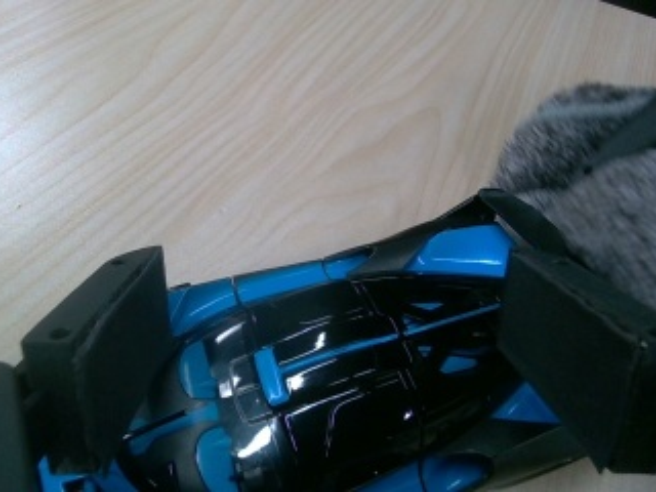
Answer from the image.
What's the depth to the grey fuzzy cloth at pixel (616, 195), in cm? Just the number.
12.8
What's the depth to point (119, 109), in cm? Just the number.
17.8
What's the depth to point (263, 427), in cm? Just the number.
8.4
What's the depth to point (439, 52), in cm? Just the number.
24.5
